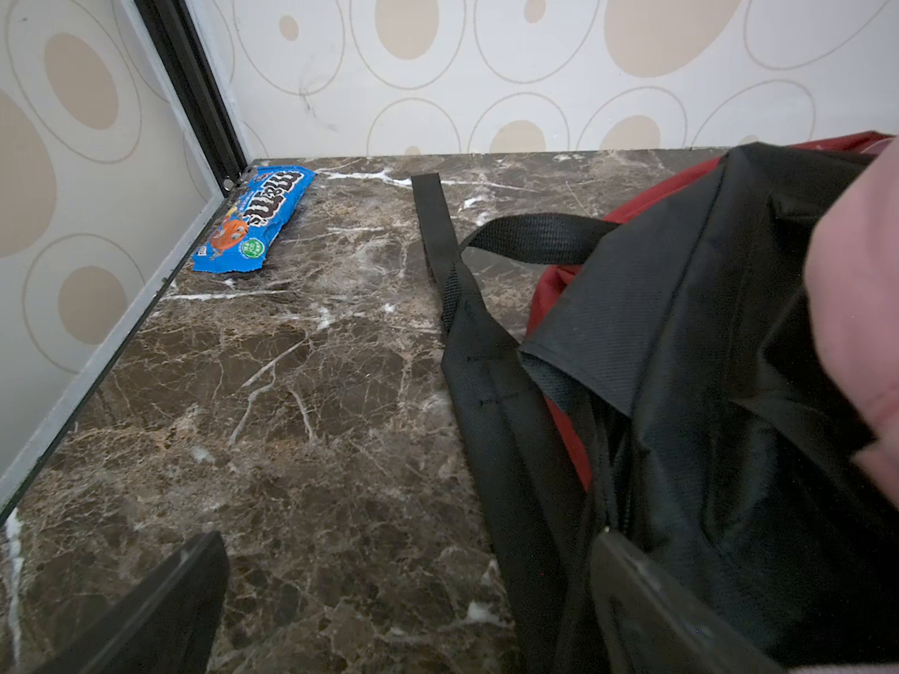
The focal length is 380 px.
What forward distance along the gripper's axis separates the fingertips from the backpack at (662, 427)? Reply in plain English.
Counting only the direction the gripper points, the backpack at (662, 427) is ahead of the jaw tips by 3.8 cm.
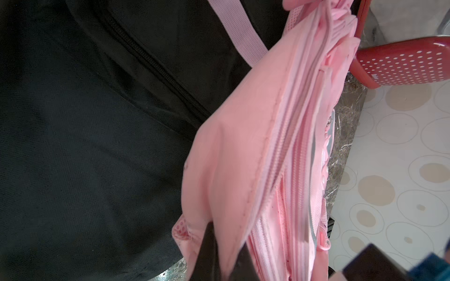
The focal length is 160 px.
What forward distance along the gripper's axis separates the fingertips from the zipper track at (108, 20)? Reply in plain English.
Counting only the direction the gripper points, the zipper track at (108, 20) is ahead of the jaw tips by 8.6 cm.
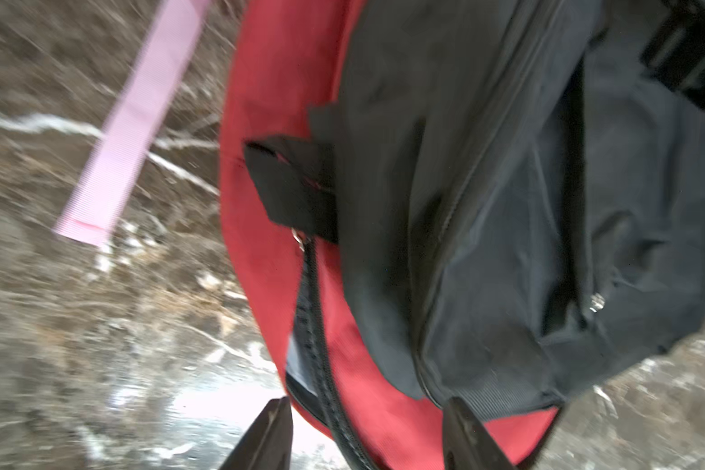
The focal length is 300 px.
What forward distance along the gripper's axis separates the fingertips from the backpack at (559, 237)? Reply in plain English.
Counting only the direction the gripper points, the backpack at (559, 237) is ahead of the jaw tips by 13.6 cm.
